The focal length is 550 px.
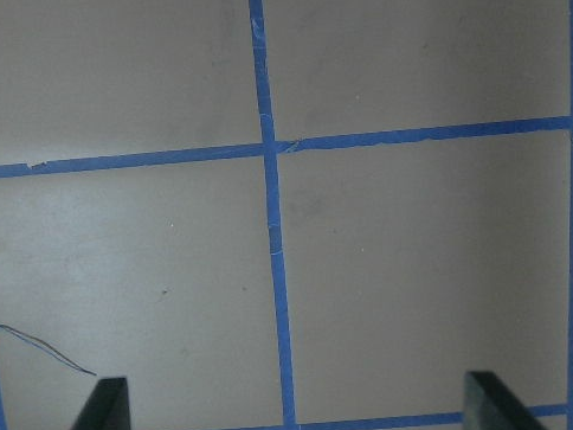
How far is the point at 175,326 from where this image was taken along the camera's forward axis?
45.5 cm

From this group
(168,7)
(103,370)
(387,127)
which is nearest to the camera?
(168,7)

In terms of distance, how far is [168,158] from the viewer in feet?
1.398

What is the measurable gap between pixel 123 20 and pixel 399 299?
1.014ft

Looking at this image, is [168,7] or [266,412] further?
[266,412]

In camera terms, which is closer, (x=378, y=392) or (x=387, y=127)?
(x=387, y=127)

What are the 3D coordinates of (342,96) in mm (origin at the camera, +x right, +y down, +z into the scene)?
(43, -91, 424)

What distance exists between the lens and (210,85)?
1.367ft

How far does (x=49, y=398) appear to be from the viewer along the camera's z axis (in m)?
0.462

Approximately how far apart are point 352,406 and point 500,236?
0.613ft

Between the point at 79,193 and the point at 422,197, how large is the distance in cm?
27.1

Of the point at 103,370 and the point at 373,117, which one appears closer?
the point at 373,117

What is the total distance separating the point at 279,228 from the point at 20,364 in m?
0.246

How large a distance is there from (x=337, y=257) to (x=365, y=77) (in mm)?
144

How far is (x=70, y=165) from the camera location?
423mm

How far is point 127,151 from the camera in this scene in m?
0.423

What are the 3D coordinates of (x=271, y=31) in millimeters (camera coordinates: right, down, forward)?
(-11, -139, 411)

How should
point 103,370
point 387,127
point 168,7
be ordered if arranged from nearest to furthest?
1. point 168,7
2. point 387,127
3. point 103,370

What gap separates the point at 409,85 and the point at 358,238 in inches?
4.94

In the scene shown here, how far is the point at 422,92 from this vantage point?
1.399 ft

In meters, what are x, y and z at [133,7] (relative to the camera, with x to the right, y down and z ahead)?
(-0.115, -0.156, 0.402)

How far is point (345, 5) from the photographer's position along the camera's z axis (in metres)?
0.410

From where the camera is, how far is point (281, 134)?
0.427 meters
